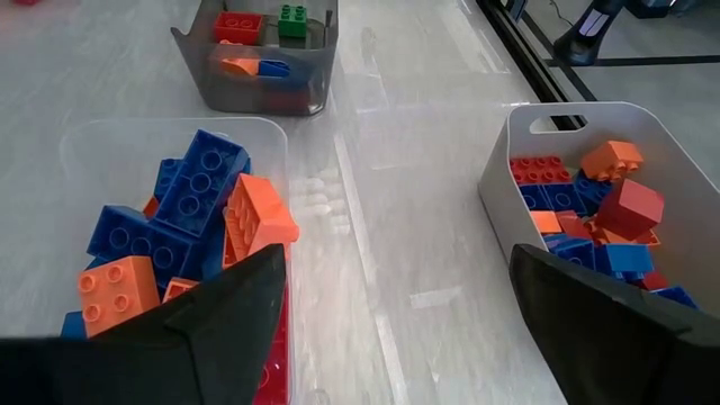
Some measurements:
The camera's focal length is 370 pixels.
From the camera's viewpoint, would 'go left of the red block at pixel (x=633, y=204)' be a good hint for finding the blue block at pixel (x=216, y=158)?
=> yes
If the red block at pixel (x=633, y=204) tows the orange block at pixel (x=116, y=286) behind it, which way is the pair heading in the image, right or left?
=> right
